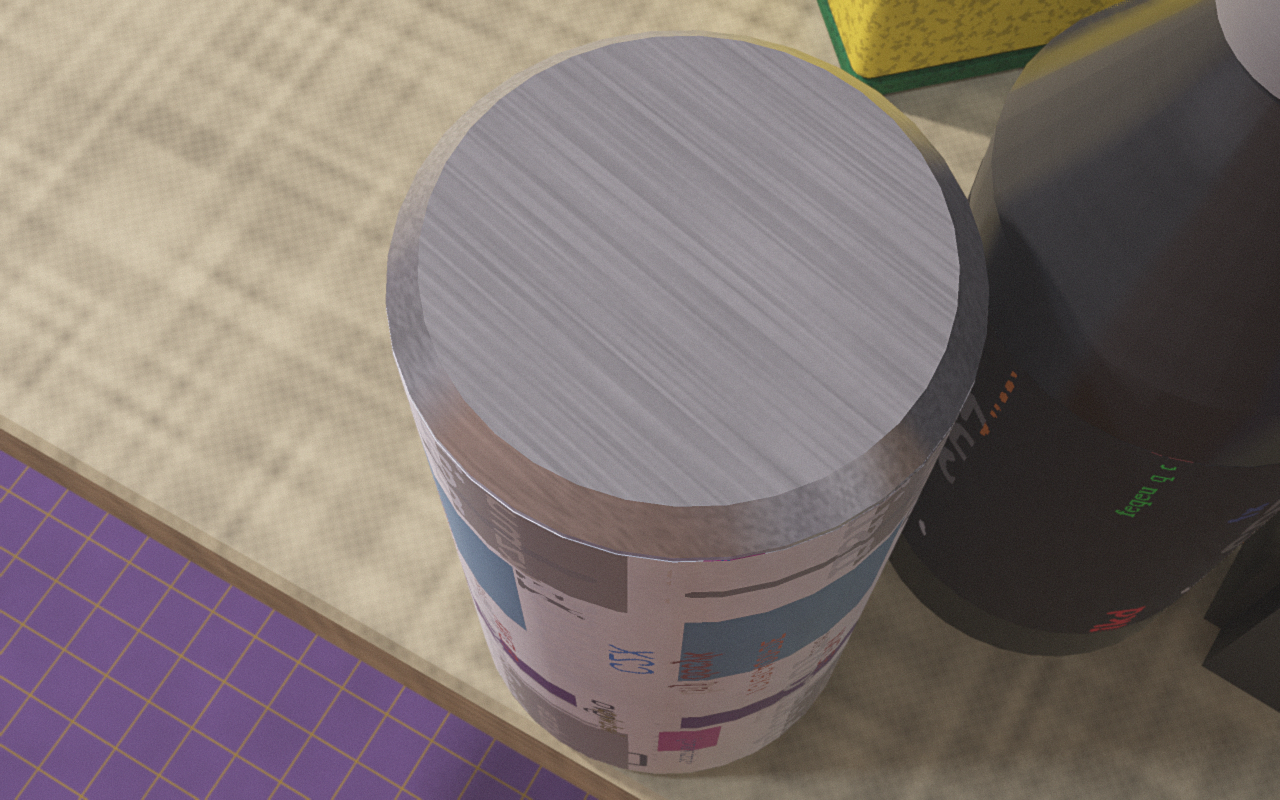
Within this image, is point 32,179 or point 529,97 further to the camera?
point 32,179

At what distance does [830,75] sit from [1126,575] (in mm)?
98

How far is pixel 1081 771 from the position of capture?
0.26 metres

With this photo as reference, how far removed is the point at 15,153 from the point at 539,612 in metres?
0.19

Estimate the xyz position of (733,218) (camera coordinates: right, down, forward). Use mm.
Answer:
(10, -20, 161)

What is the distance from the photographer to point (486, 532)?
0.17 metres

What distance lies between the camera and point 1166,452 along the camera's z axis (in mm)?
184

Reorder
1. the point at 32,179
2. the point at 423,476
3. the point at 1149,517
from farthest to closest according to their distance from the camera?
the point at 32,179 > the point at 423,476 > the point at 1149,517

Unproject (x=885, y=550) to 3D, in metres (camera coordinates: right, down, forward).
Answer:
(0.030, 0.018, 0.182)

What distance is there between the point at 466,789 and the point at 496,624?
71.1cm

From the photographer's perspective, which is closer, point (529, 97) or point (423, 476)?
point (529, 97)

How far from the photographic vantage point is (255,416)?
0.933 feet

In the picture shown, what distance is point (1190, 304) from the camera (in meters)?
0.17

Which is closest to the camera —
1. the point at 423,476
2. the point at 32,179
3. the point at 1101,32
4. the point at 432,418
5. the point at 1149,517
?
the point at 432,418

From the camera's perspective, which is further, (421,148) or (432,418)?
(421,148)

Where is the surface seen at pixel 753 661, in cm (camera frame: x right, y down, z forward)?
(1.5, 3.4, 19.0)

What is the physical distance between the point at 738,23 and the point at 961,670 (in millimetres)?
148

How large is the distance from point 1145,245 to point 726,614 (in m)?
0.06

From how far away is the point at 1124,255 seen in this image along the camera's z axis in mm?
168

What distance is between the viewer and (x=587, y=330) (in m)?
0.15

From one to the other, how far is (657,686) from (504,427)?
6.0 cm

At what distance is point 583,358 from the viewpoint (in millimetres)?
154

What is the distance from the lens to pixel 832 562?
163mm
